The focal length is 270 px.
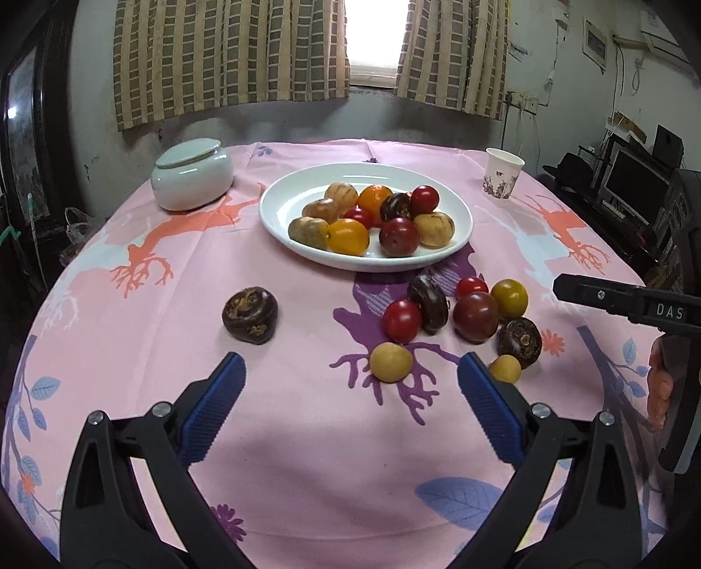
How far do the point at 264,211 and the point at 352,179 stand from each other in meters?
0.17

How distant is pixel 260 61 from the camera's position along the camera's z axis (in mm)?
643

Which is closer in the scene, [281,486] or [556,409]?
[281,486]

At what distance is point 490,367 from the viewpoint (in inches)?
6.83

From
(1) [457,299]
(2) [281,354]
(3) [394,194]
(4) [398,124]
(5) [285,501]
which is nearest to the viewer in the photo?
(5) [285,501]

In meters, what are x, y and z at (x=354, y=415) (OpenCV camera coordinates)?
(0.002, 0.089, 0.157)

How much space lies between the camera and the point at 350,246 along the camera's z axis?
238 mm

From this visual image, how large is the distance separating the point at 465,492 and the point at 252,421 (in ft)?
0.47

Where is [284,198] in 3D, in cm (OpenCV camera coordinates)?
(-8.6, -10.2, 33.2)

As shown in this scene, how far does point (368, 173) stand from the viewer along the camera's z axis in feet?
1.30

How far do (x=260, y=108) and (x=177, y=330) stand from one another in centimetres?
94.2

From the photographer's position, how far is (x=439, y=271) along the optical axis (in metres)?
0.27

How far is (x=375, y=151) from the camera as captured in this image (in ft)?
1.69

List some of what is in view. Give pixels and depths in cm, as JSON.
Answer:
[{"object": "red tomato", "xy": [402, 320], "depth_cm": 19.1}, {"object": "white plate", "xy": [272, 210], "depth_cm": 30.2}, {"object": "dark purple tomato", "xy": [476, 316], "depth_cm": 18.5}, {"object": "lidded white jar", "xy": [192, 175], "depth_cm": 30.6}, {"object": "pale yellow fruit", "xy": [390, 362], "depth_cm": 16.7}, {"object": "paper cup", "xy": [504, 173], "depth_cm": 36.7}]

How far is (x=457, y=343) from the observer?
201 mm

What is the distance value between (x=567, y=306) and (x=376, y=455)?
26.3 centimetres

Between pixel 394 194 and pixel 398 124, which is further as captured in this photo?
pixel 398 124

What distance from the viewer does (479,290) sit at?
21.7 cm
